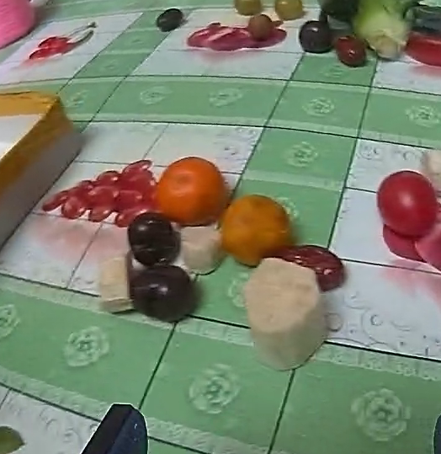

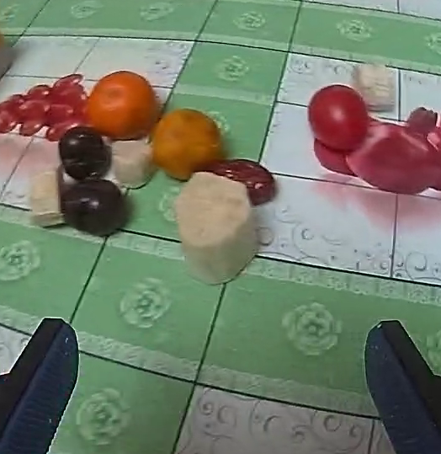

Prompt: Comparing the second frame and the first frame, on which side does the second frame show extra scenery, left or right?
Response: right

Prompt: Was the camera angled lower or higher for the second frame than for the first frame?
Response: lower

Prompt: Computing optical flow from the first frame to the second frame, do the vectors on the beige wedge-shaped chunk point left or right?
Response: left

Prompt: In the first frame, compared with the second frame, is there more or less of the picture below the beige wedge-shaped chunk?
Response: less

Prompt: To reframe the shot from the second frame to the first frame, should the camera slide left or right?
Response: left

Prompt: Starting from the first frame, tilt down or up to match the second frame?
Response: down

